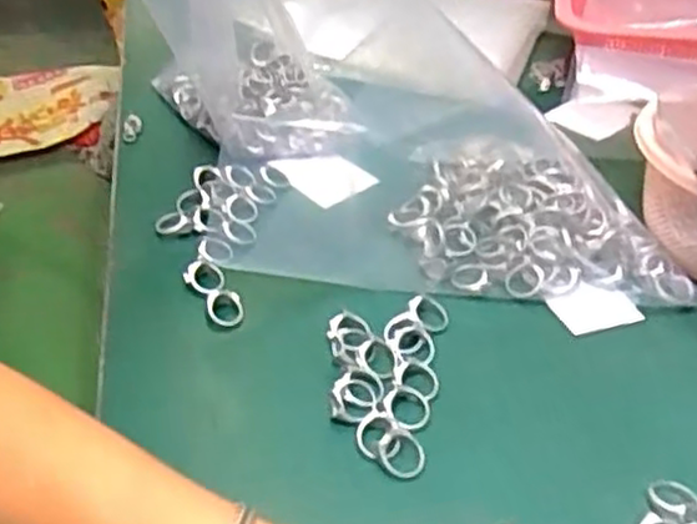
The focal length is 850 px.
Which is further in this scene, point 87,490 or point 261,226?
point 261,226

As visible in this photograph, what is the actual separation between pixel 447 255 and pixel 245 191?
0.149 metres

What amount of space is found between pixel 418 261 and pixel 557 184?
120mm

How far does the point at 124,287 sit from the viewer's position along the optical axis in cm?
54.1

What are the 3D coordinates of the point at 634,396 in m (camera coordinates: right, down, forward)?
(0.155, 0.072, 0.504)

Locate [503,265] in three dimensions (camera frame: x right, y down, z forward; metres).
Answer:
(0.098, 0.000, 0.570)

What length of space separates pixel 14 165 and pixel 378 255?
1.480 metres

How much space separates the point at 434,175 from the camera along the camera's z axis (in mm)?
620

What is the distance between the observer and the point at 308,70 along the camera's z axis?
69.1cm

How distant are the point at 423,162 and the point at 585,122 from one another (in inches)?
8.02

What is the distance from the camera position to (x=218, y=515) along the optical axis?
0.339 meters

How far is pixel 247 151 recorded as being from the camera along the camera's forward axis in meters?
0.648

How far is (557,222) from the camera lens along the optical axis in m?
0.589

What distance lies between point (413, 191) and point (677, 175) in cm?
16.9

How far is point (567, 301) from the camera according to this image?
55.8 centimetres

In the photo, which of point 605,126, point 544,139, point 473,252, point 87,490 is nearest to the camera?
point 87,490

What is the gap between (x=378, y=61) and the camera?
29.96 inches

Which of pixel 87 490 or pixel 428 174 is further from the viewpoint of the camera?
pixel 428 174

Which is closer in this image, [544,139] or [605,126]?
[544,139]

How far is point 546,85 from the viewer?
0.774m

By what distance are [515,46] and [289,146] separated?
0.263m

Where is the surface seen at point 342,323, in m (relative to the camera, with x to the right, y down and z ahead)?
(-0.005, 0.035, 0.512)

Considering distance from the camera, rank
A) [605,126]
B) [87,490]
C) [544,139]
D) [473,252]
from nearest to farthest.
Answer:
[87,490], [473,252], [544,139], [605,126]
